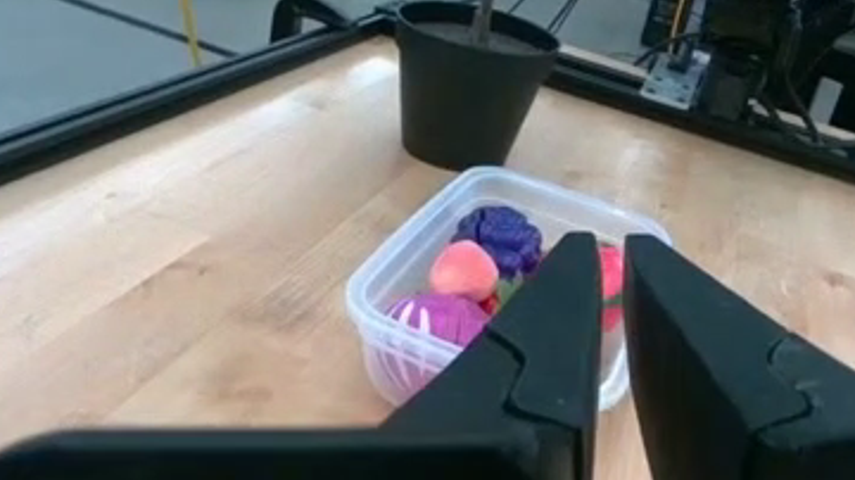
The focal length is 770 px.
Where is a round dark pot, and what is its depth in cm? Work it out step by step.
Location: (469, 84)
Edges: (400, 86), (537, 86)
Size in pixels = 537 - 400 = 137 px
Physical size: about 9.8 cm
Depth = focal length * physical size / size in pixels = 770 * 9.8 / 137 = 55.1 cm
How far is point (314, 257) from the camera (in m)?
0.420
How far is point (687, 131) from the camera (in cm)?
76.8
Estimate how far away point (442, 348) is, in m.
0.296
